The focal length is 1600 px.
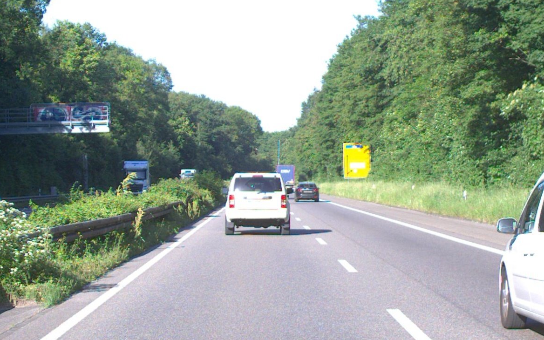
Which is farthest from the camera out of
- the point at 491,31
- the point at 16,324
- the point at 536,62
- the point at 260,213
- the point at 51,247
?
the point at 536,62

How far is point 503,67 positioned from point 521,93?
87.6 inches

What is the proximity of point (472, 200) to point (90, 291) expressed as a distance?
50.1 metres

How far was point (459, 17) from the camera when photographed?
7109 centimetres

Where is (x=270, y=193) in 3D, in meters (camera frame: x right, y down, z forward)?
(-0.05, 0.63, 43.25)

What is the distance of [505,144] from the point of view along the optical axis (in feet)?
255

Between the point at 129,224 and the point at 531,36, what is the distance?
123ft

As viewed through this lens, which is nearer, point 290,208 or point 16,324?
point 16,324

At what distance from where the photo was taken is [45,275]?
825 inches

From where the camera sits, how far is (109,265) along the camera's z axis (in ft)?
84.3

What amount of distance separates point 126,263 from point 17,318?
9.99 m

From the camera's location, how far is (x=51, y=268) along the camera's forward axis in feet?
69.2

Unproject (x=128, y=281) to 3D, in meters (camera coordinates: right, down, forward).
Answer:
(-2.13, 1.65, 23.70)

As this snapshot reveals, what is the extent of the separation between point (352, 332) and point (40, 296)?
5755 mm

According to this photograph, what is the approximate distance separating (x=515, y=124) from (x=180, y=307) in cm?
6000

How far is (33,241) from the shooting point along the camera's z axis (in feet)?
68.7

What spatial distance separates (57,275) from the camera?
826 inches

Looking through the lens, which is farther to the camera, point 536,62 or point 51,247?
point 536,62

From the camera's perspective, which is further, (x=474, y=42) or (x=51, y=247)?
(x=474, y=42)

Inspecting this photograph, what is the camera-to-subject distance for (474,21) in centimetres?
7130

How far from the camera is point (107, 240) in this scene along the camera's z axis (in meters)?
30.9

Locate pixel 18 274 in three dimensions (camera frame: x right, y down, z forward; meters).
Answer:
(-3.26, 1.34, 20.50)

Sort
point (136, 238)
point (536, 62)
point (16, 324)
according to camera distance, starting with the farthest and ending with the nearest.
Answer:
1. point (536, 62)
2. point (136, 238)
3. point (16, 324)
